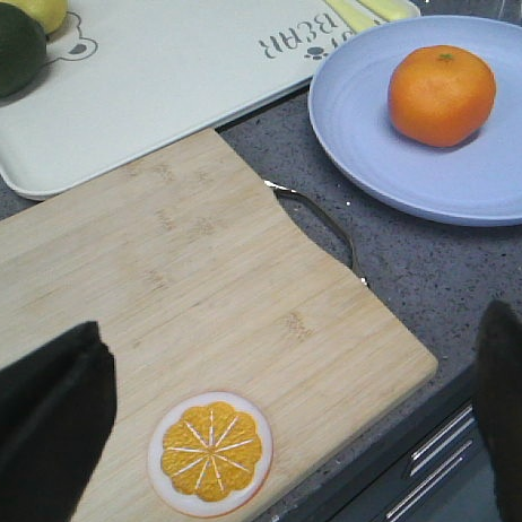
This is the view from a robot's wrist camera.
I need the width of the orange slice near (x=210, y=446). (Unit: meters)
about 0.058 metres

